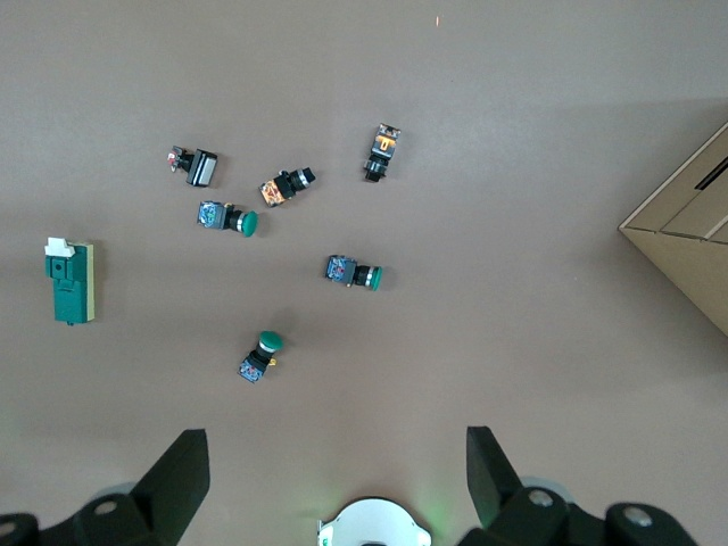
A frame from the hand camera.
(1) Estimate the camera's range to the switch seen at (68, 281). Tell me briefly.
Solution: 64.5 centimetres, roughly.
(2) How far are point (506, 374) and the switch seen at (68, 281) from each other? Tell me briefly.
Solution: My estimate is 67.6 centimetres.
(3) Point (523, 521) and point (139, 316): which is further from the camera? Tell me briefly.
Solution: point (139, 316)
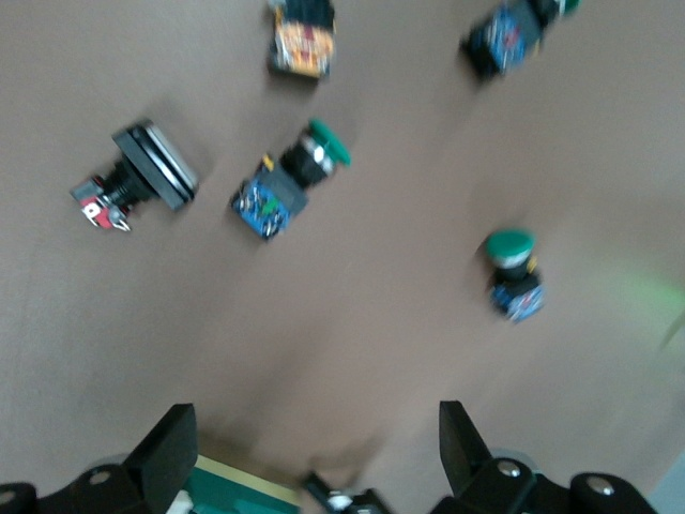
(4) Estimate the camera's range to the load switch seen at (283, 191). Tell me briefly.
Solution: 25.5 centimetres, roughly.
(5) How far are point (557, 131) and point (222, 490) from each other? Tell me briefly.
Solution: My estimate is 39.6 centimetres.
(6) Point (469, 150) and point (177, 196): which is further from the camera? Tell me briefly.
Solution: point (469, 150)
